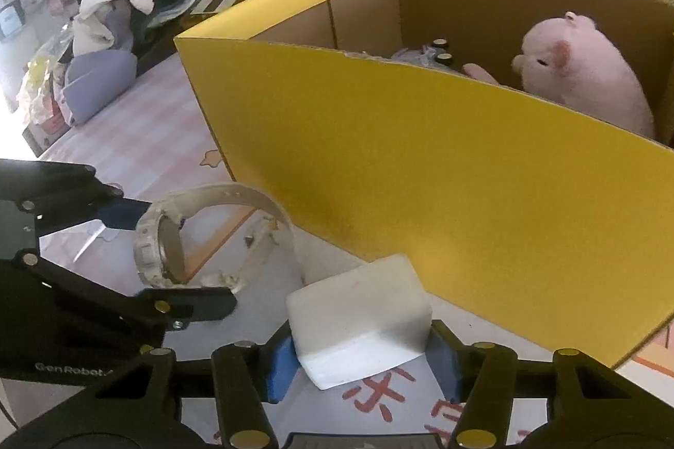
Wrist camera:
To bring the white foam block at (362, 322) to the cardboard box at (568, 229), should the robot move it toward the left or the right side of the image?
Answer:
right
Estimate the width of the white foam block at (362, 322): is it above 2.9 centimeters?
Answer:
yes
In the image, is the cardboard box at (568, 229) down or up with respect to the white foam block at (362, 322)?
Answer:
up
